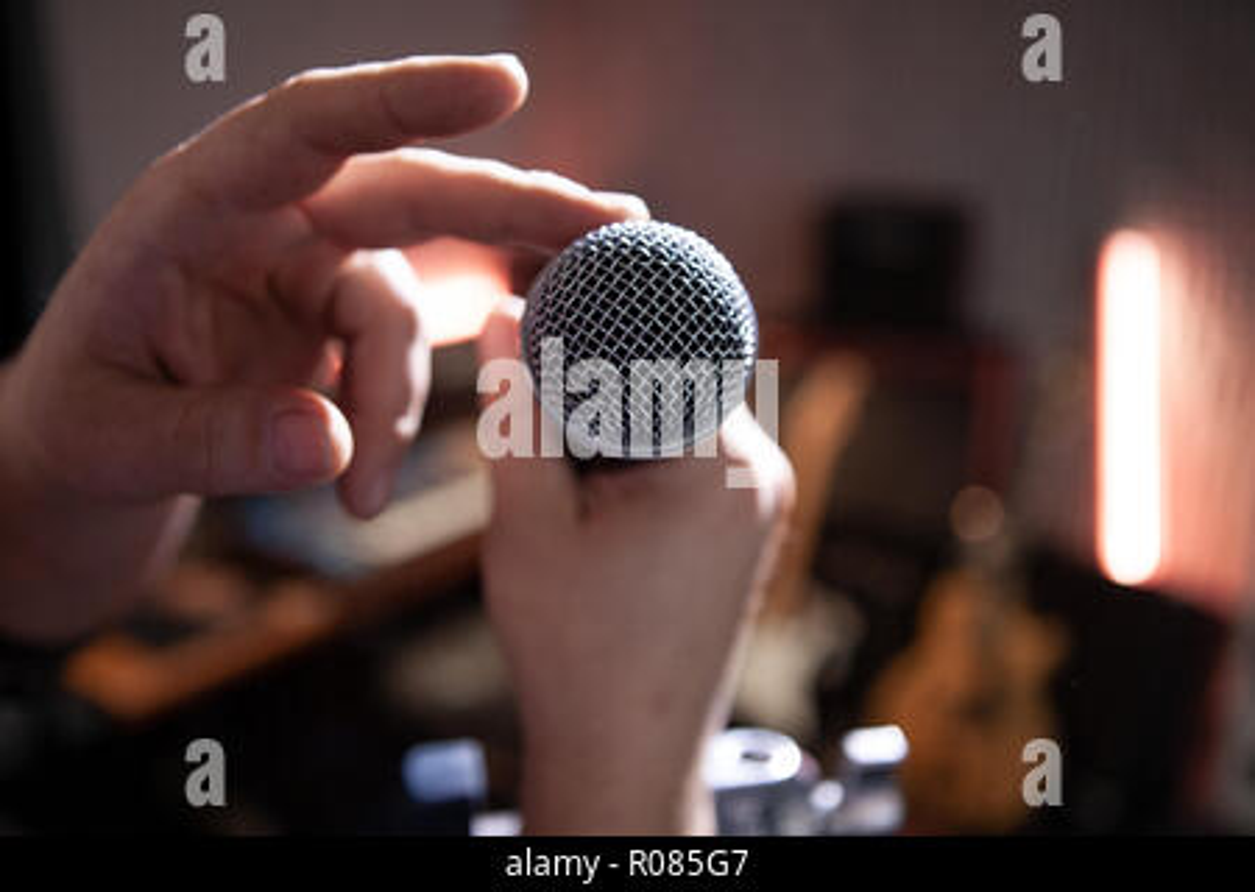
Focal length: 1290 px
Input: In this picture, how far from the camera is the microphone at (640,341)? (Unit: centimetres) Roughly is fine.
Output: 27 cm
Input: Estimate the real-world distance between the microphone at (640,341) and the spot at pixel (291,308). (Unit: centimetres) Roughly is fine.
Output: 15 cm
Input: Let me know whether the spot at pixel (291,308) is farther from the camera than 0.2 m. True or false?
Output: true
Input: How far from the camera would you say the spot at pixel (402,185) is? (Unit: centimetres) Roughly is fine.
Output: 35 cm
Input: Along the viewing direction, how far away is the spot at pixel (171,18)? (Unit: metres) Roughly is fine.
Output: 0.33 m
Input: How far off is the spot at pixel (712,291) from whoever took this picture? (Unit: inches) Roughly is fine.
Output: 11 in
